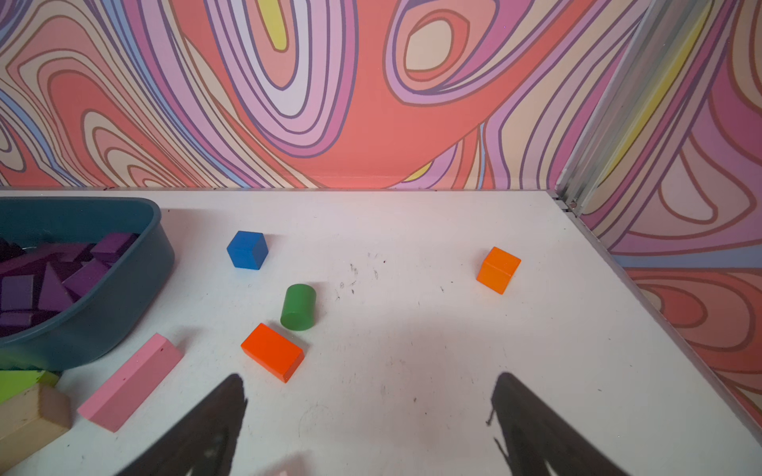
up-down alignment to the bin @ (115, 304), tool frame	6.6 centimetres down.
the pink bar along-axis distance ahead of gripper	7.1 centimetres.
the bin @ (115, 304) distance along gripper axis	12.1 centimetres.
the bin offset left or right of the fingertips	22.4 centimetres left.
